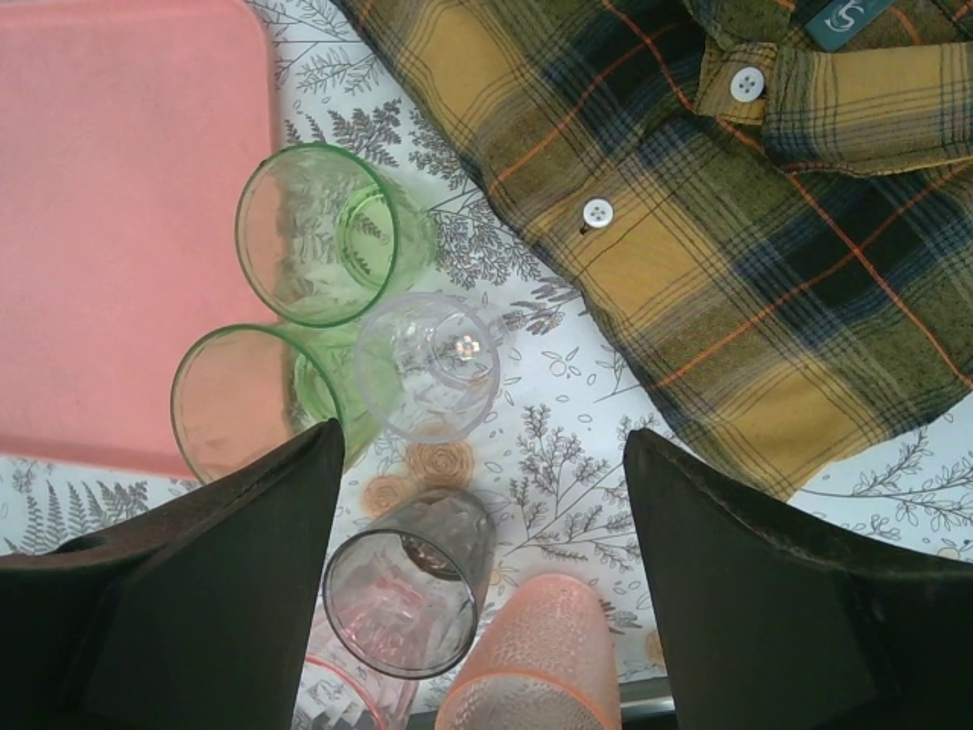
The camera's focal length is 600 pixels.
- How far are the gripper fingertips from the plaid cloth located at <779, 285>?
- about 0.161 m
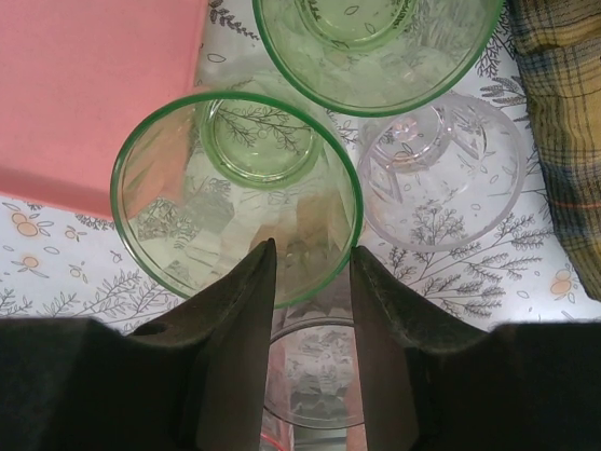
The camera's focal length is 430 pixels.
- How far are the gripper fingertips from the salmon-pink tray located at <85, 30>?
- about 0.149 m
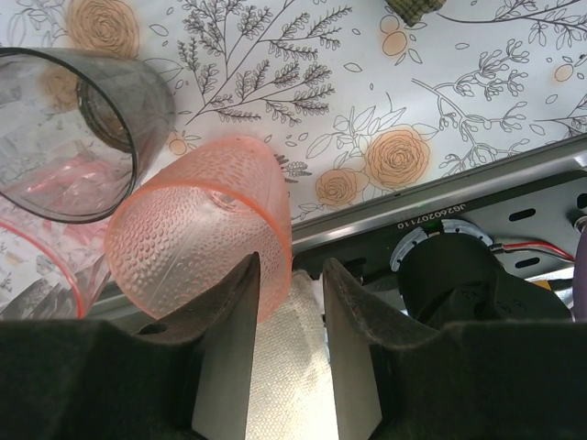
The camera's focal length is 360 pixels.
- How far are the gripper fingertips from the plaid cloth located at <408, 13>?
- about 0.125 m
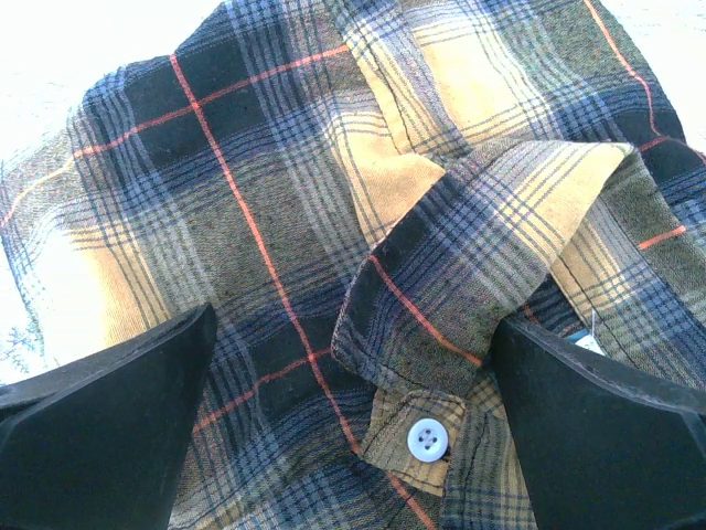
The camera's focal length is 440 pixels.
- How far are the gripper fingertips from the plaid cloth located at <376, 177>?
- about 0.049 m
